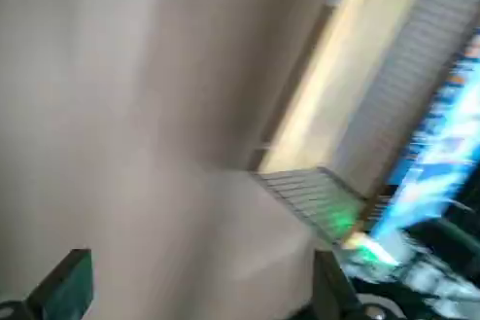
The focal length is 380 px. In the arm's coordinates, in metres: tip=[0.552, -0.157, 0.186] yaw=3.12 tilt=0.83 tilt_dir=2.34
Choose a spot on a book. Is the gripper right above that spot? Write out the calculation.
Book: pixel (452, 129)
Going straight down, the gripper lands at: (57, 74)
Offset right in the picture ≈ 0.312 m
Offset up in the picture ≈ -0.096 m
Picture right, in the arm's axes = (cos(yaw), sin(yaw)) = (cos(3.12), sin(3.12)) = (-1.000, 0.022)
Picture up, in the arm's axes = (-sin(yaw), cos(yaw)) = (-0.022, -1.000)
Move = offset right * picture right + offset up * picture up = 0.312 * (-1.000, 0.022) + (-0.096) * (-0.022, -1.000) = (-0.310, 0.103) m
Target = tip + move = (0.552, -0.157) + (-0.310, 0.103) = (0.242, -0.054) m
Length of the move = sqrt((-0.310)^2 + 0.103^2) = 0.327 m
Lined up (within 0.02 m)? 0.327 >= 0.02, so no
